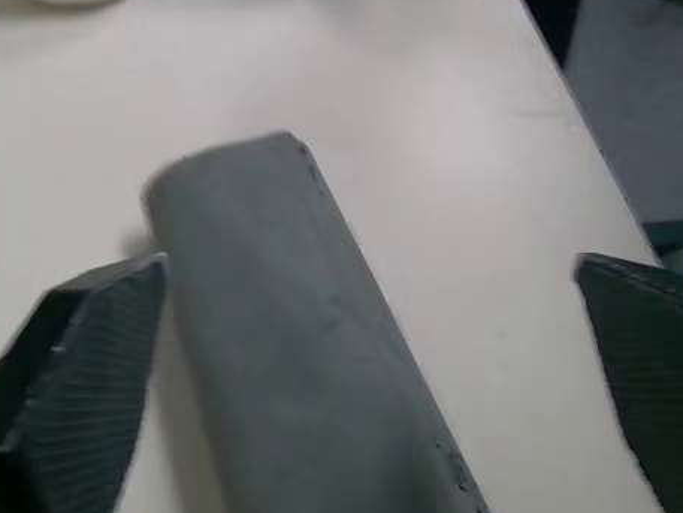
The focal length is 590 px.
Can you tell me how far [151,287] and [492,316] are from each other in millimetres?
128

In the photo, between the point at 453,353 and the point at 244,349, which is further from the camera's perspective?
the point at 453,353

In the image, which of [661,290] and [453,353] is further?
[453,353]

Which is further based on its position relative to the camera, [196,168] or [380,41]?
[380,41]

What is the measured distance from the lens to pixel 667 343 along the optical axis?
0.077 meters

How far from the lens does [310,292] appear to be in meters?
0.161

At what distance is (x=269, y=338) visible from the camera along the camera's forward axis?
154 mm

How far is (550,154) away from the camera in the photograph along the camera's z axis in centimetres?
23.1

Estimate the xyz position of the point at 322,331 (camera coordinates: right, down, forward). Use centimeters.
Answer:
(-0.5, 1.9, 15.4)

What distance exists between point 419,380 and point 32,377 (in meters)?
0.105

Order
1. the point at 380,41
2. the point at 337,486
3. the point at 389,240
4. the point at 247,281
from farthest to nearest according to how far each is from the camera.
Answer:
the point at 380,41, the point at 389,240, the point at 247,281, the point at 337,486

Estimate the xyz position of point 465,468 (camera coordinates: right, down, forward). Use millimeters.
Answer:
(28, 49, 139)

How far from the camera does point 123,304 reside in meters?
0.081

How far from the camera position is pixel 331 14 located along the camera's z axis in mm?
275

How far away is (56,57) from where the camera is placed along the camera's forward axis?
0.257 metres

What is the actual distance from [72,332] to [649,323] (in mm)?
73

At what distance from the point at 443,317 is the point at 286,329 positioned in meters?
0.060

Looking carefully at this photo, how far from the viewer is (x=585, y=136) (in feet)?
0.778

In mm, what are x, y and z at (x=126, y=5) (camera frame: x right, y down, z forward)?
(-105, -123, 278)

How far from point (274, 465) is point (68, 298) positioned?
0.263ft

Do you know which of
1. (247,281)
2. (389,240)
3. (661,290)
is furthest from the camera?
(389,240)

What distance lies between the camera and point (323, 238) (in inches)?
6.73

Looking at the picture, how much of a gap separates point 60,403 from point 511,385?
14.5 cm
